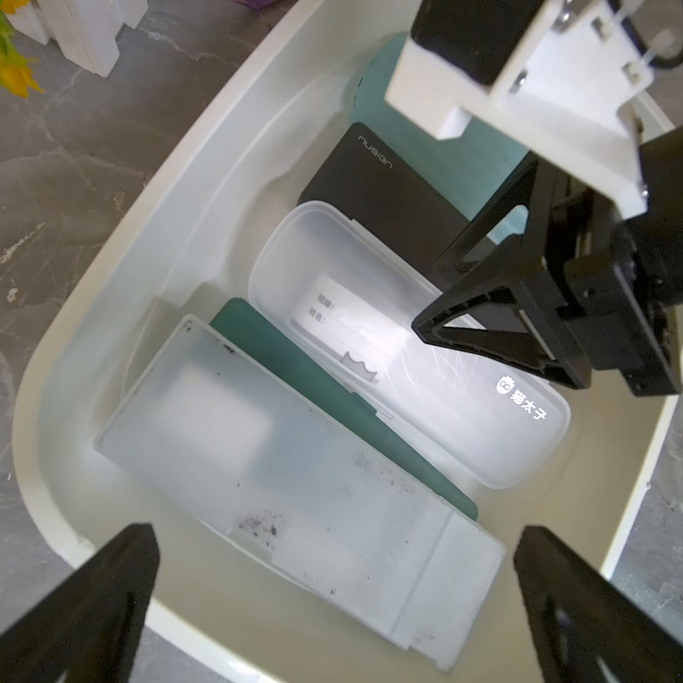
The maximum extent of the frosted rectangular case is roughly 21 cm.
Judging by eye, the frosted rectangular case is 19 cm from the camera.
